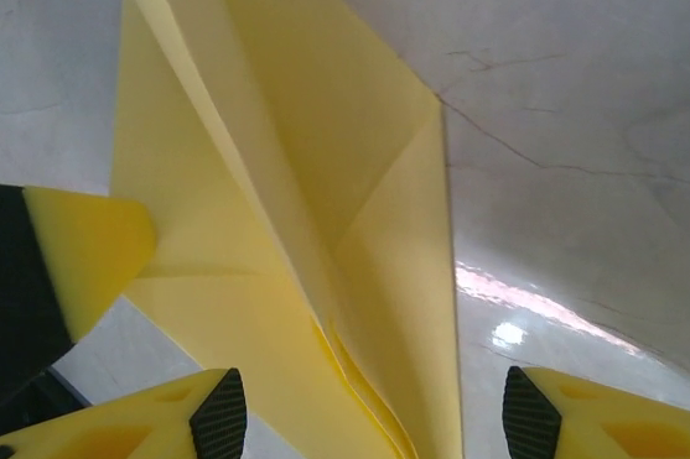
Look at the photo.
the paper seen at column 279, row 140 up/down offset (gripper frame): Up 25 mm.
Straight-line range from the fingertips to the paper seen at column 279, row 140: 85 mm.
